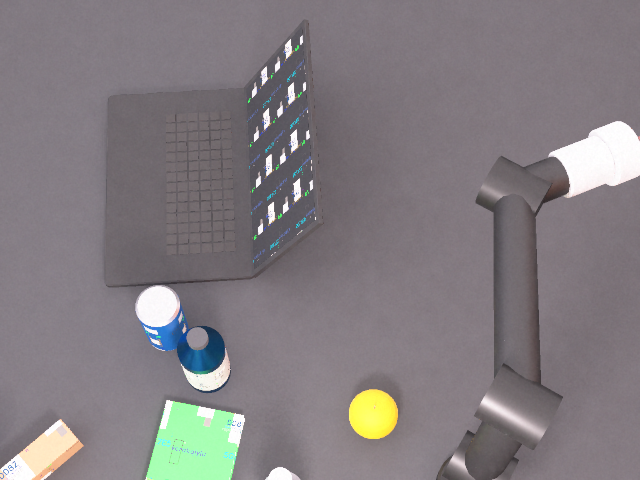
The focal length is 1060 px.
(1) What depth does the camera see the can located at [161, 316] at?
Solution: 1.56 m
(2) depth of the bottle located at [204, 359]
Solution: 1.52 m
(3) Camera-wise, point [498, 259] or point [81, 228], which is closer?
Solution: point [498, 259]
